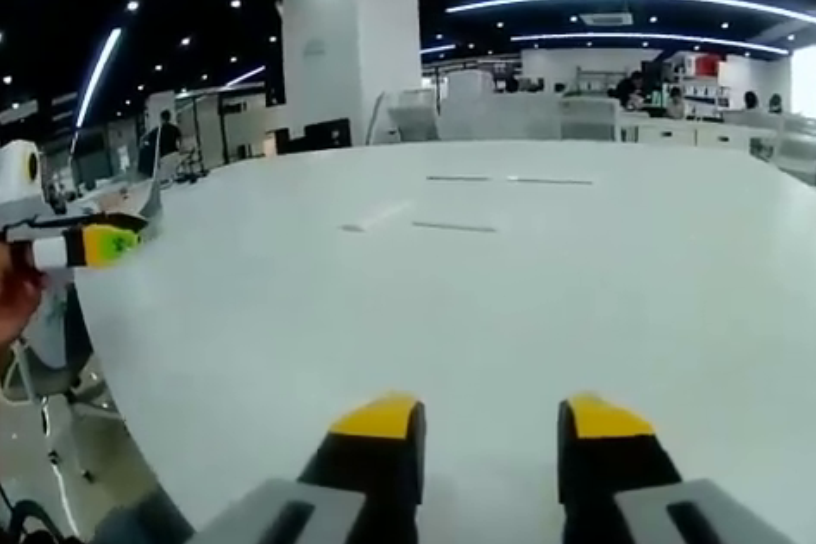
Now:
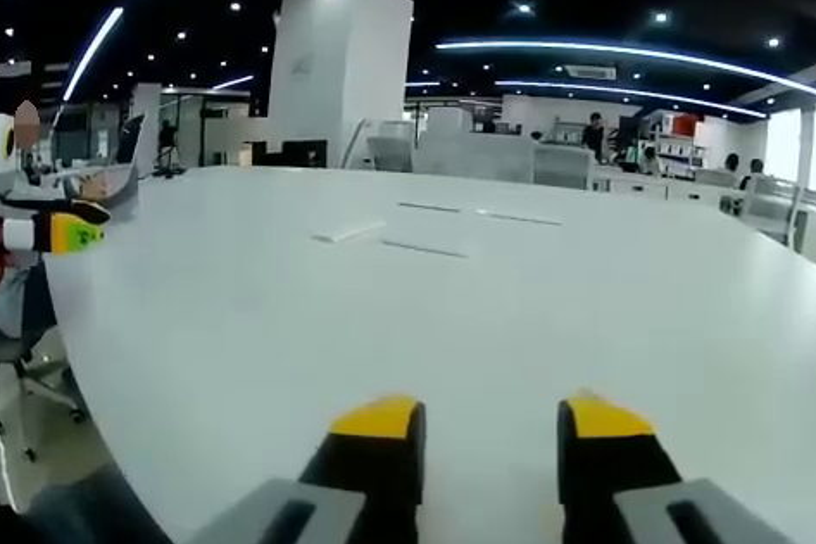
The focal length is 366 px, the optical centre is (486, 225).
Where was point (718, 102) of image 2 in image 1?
[739, 40]
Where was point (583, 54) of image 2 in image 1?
[596, 3]
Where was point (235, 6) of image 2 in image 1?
[235, 3]
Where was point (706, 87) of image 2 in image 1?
[725, 26]
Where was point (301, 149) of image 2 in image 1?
[323, 130]
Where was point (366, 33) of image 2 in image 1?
[373, 8]
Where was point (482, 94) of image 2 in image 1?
[499, 51]
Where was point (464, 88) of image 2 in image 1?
[481, 48]
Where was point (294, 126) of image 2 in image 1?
[313, 109]
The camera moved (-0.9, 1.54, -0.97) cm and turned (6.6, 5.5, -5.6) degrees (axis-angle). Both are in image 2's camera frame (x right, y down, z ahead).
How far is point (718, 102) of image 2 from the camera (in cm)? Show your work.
In image 1: (739, 40)
Lens distortion: too large to triangulate
Estimated depth ≈ 508.7 cm
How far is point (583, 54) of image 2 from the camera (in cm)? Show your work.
In image 1: (596, 3)
Lens distortion: too large to triangulate
Estimated depth ≈ 508.9 cm
